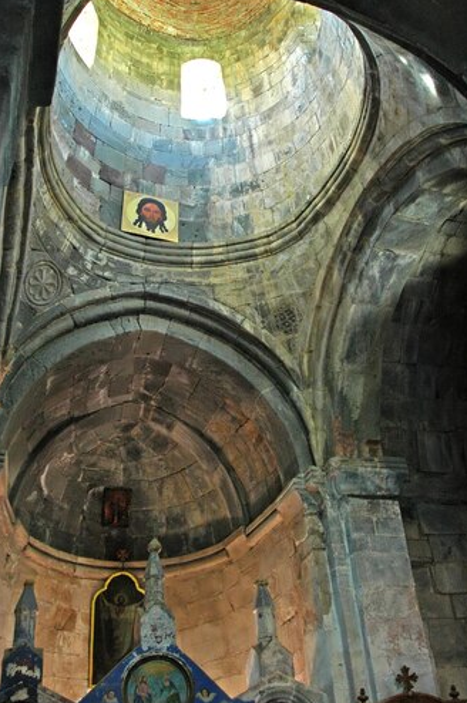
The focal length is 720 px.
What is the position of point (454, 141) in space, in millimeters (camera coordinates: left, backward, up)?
(-2394, -7794, 2270)

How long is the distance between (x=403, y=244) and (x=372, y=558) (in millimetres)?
3981

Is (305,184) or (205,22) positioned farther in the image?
(205,22)

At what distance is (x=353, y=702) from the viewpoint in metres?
7.76

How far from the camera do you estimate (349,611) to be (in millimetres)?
8231

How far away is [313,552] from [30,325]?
454 cm

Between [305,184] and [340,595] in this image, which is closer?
[340,595]

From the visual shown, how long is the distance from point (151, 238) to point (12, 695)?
631 cm

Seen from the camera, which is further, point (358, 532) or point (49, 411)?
point (49, 411)

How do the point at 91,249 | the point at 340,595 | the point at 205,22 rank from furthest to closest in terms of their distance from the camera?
the point at 205,22 → the point at 91,249 → the point at 340,595

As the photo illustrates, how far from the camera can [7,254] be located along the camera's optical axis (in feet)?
27.9

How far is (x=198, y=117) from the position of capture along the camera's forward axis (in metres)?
12.6

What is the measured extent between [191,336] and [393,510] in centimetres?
359

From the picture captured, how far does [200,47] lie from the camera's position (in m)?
13.4

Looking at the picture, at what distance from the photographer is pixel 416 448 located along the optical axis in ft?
33.2

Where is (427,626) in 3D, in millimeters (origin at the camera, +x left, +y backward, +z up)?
(-2456, -9000, -3481)

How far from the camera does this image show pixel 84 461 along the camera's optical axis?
12010 millimetres

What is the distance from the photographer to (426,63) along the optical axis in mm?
5727

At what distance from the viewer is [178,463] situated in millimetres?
12237

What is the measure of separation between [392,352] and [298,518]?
8.83 ft

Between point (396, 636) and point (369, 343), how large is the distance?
378 centimetres

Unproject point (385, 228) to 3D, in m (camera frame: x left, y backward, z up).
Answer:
(-1.92, -9.10, 1.56)

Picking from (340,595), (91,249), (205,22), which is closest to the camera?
(340,595)
